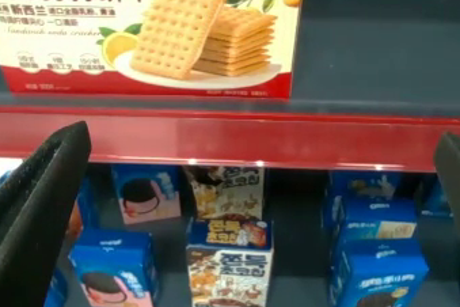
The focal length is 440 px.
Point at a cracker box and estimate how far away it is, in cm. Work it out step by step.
Pixel: (231, 243)
Edges: (189, 266), (270, 266)
Apparent size = 270 - 189 = 81 px
Physical size ~ 10.9 cm
Depth = focal length * physical size / apparent size = 440 * 10.9 / 81 = 59.2 cm
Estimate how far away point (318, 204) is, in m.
0.80
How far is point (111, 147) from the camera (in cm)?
33.7
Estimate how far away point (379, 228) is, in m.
0.60
